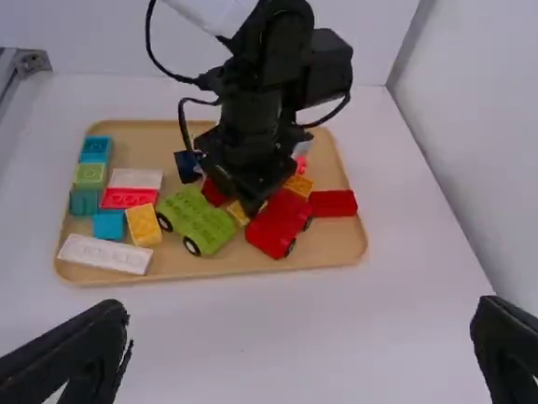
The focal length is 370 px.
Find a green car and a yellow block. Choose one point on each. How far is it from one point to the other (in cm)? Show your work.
Green car: at (200, 222), depth ≈ 45.1 cm
Yellow block: at (144, 225), depth ≈ 43.8 cm
Difference in the image plane ≈ 6.3 cm
Depth difference = 45.1 - 43.8 = 1.3 cm
Distance = sqrt(difference in the image plane^2 + depth difference^2) = sqrt(6.3^2 + 1.3^2) = 6.4 cm
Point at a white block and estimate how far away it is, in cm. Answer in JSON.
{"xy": [103, 255], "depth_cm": 41.3}
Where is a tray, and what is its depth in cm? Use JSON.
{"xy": [325, 252], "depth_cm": 48.5}
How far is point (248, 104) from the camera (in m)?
0.317
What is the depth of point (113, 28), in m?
0.587
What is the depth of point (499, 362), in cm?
8.3
